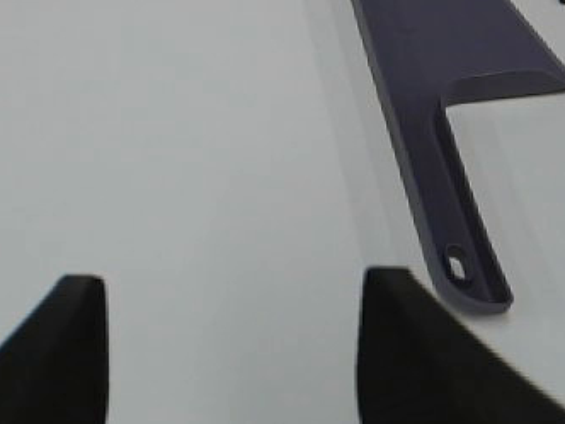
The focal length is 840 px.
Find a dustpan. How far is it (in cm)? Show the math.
Pixel: (434, 12)
Edge pixels: (383, 115), (563, 63)
Span in the image = sqrt((563 - 383)^2 + (115 - 63)^2) = 187 px
True span ≈ 11.3 cm
Depth = focal length * true span / span in the image = 840 * 11.3 / 187 = 50.8 cm
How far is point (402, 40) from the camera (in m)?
0.513
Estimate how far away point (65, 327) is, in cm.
9.8
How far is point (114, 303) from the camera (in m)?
0.399
